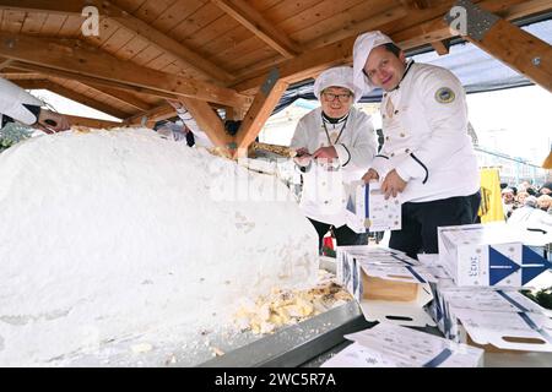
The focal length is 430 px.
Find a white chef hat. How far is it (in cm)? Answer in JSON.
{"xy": [363, 55], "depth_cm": 198.7}
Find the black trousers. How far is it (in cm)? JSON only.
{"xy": [431, 221], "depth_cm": 183.8}
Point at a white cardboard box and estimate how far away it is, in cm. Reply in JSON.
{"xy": [404, 350], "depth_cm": 101.5}
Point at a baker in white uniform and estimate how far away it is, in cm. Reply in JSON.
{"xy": [420, 142], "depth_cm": 184.8}
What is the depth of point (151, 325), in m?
1.164
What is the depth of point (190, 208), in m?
1.245
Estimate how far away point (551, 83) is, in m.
2.151
